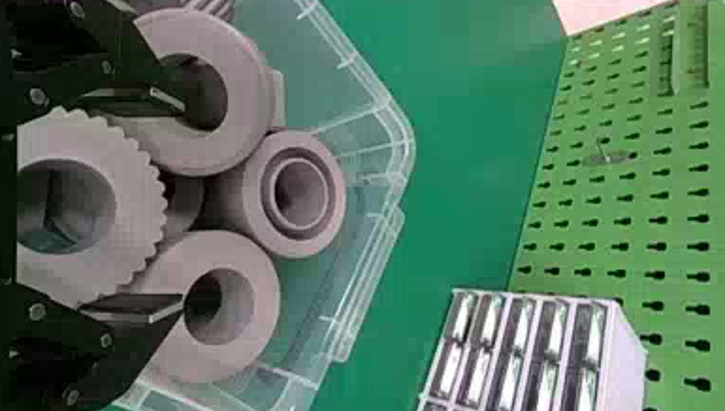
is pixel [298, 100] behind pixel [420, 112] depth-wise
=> Nope.
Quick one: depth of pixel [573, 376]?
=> About 0.452m.
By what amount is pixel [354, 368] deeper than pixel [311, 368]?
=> About 0.210m.
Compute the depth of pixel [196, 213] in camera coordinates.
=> About 0.311m.
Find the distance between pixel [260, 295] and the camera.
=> About 0.289m.
